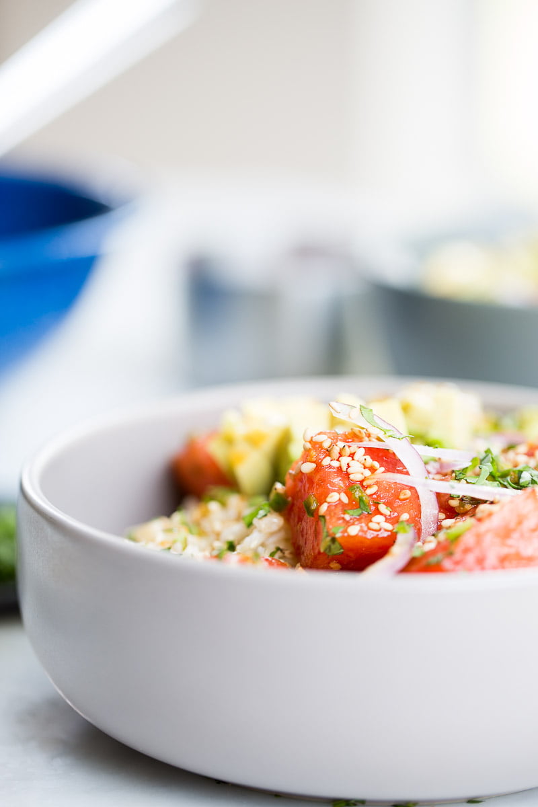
* **farther item, the diced avocado at [441, 413] vs the thin onion ring at [448, 487]:** the diced avocado
* **width of the diced avocado at [441, 413]:** 1.8 centimeters
* **the green herb garnish at [376, 425] camera depth:** 36.1 centimeters
